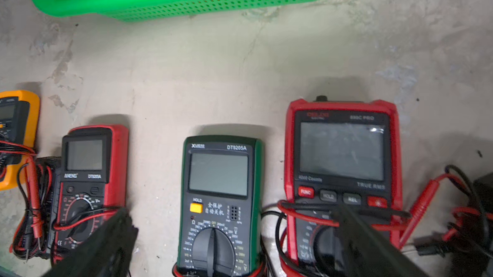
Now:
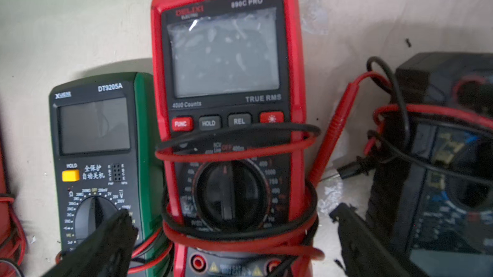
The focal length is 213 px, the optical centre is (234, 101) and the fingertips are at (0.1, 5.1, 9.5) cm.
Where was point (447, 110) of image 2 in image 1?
out of view
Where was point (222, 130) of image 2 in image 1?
[339, 204]
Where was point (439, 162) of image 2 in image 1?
out of view
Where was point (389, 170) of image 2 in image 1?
[469, 259]
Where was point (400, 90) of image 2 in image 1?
[480, 200]
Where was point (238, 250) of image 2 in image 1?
out of view
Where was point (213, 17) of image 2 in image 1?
[335, 122]
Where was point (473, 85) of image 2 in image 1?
out of view
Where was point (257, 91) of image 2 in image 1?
[366, 180]
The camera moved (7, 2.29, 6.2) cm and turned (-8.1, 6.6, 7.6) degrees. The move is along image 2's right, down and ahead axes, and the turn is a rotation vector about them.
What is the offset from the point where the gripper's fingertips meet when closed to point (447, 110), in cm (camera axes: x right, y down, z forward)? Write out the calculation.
Match in image 1: out of view, so can't triangulate
Depth by eye ~ 8.5 cm
Right of the camera = (x - centre x) * depth / focal length = (447 - 234) * 8.5 / 213 = 8.5 cm
Down from the camera = (y - centre y) * depth / focal length = (110 - 101) * 8.5 / 213 = 0.4 cm
From the fingertips = (right, down, depth) - fingertips = (8.5, 0.4, 8.5) - (0.1, 5.1, 9.5) = (8.4, -4.7, -1.0) cm
Between the fingers? no
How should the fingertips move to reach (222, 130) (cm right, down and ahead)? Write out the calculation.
Match in image 1: (339, 204)
Lens distortion: small
With the camera's turn undone = (339, 204) rotated by (8.1, -6.6, -7.6) degrees = (315, 154)
Parallax in x = 315 - 222 = 93 px
Pixels from centre = 315 - 234 = 81 px
Depth = (focal length * move right - pixels from centre * move ahead) / parallax = (213 * 7 - 81 * 6.2) / 93 = (1491 - 502.2) / 93 = 988.8 / 93 = 10.6 cm
Right of the camera = (x - centre x) * depth / focal length = (222 - 234) * 10.6 / 213 = -0.6 cm
Down from the camera = (y - centre y) * depth / focal length = (130 - 101) * 10.6 / 213 = 1.4 cm
From the fingertips = (right, down, depth) - fingertips = (-0.6, 1.4, 10.6) - (0.1, 5.1, 9.5) = (-0.7, -3.7, 1.1) cm
Between the fingers? no
